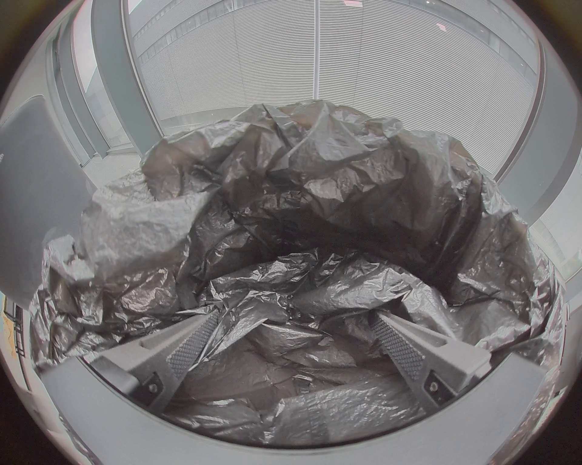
**Work out how far the spot at pixel (365, 100) is from the camera's viewpoint. Give it in inches.**
11.8

